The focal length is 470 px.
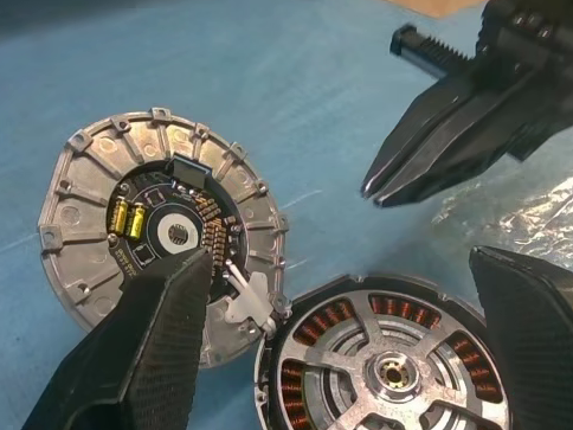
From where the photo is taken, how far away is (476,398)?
6.10 inches

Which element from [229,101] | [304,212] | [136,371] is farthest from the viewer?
[229,101]

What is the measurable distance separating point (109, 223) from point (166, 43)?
0.33 metres

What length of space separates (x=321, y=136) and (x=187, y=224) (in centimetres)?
18.7

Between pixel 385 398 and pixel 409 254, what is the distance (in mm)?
113

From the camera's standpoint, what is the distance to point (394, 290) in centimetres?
18.4

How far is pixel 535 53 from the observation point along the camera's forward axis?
0.15 meters

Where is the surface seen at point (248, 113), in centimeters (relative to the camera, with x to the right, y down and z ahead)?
(-2.8, -7.4, 34.3)

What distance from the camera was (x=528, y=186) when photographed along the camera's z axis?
11.79 inches

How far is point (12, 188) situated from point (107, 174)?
16.8 cm

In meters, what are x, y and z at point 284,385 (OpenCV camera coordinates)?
(0.000, 0.058, 0.156)

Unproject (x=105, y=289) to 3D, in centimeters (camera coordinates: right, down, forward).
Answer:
(-5.1, 2.2, 13.3)

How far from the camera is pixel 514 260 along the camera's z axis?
3.49 inches

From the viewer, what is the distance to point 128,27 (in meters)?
0.45

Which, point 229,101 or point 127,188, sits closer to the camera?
point 127,188

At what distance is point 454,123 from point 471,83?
0.02 meters

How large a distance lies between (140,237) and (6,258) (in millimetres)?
130

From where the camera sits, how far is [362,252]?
25.2 centimetres

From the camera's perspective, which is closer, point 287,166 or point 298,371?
point 298,371

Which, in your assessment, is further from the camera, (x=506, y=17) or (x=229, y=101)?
(x=229, y=101)

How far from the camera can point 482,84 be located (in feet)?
0.54

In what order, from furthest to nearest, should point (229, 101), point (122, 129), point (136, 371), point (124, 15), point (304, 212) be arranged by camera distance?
point (124, 15)
point (229, 101)
point (304, 212)
point (122, 129)
point (136, 371)

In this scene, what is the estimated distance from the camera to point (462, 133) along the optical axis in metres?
0.15
